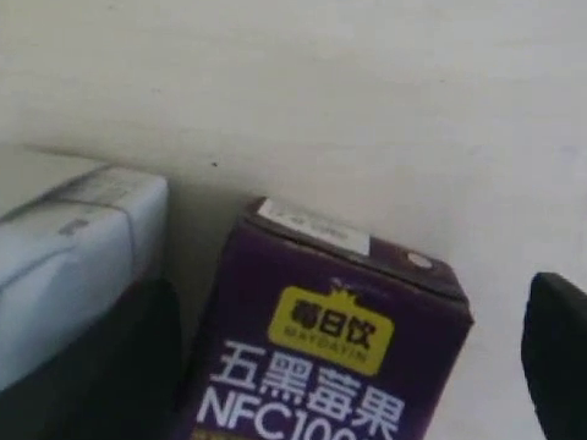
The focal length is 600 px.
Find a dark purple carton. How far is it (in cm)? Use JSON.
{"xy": [333, 334], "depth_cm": 11.6}
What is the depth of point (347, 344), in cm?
11.6
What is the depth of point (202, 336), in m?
0.117
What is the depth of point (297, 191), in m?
0.143
